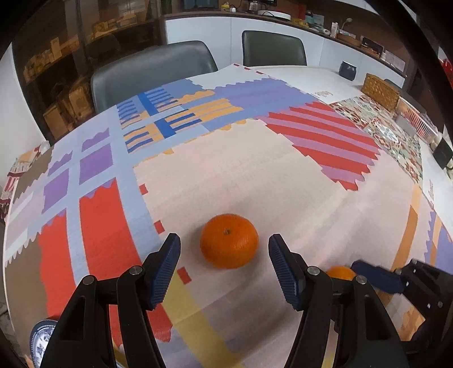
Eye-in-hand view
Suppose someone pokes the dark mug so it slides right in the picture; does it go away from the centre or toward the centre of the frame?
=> away from the centre
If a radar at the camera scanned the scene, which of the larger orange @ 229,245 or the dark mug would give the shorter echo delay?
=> the larger orange
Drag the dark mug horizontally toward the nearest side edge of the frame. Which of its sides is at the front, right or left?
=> right
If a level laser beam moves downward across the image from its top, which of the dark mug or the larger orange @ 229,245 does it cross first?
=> the dark mug
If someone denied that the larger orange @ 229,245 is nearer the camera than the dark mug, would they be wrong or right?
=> wrong
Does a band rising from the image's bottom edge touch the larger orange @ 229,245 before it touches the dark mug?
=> yes
